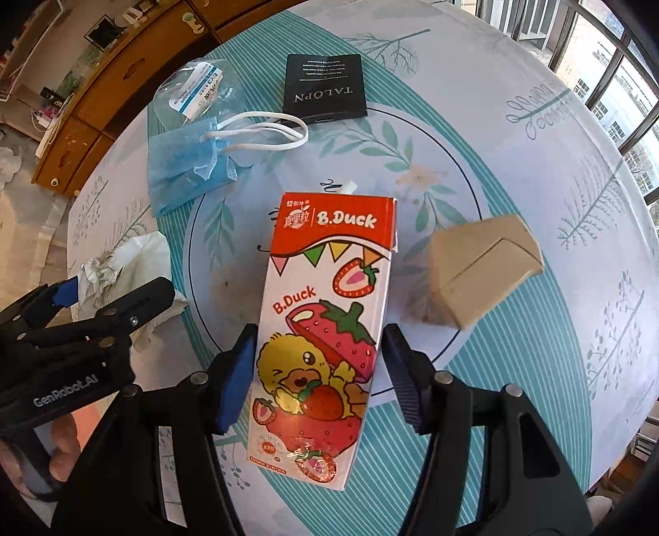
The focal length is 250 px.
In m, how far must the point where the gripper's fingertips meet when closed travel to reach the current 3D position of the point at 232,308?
0.051

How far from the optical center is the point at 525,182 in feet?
0.334

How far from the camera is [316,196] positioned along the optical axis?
0.339 feet

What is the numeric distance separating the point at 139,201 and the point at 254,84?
140 millimetres

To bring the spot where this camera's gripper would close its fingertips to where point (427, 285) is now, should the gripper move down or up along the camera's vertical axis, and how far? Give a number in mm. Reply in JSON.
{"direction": "up", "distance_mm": 24}

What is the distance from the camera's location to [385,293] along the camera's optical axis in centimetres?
9.0

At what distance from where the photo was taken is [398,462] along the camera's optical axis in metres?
0.094

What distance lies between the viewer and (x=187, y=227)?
152mm

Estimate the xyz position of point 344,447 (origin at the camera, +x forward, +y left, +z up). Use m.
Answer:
(0.081, -0.009, -0.075)

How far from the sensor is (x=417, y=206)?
0.382 ft

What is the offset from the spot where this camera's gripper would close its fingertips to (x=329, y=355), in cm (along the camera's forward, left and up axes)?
(-3.9, -0.2, 0.1)

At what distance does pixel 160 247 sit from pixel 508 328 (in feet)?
0.669

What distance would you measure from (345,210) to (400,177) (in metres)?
0.044

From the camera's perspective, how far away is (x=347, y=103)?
130 mm

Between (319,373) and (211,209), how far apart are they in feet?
0.389

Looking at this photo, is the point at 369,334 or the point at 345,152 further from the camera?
the point at 345,152

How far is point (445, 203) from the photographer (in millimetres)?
113

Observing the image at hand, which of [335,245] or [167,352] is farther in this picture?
[167,352]

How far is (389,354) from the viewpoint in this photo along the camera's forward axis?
95mm

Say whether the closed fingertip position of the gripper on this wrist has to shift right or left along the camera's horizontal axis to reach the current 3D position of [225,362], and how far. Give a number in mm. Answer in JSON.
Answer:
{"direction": "left", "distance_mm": 35}

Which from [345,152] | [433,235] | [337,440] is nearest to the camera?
[337,440]

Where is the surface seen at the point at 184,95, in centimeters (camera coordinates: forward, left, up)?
(12.9, 9.5, 11.4)

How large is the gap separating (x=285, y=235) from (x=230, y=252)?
5.2 cm

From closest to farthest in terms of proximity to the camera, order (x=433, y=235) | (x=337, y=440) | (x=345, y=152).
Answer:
(x=337, y=440) < (x=433, y=235) < (x=345, y=152)

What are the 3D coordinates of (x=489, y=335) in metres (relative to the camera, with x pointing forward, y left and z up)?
(0.096, -0.079, -0.036)

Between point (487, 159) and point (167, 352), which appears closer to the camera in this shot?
point (487, 159)

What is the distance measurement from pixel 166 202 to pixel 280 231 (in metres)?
0.098
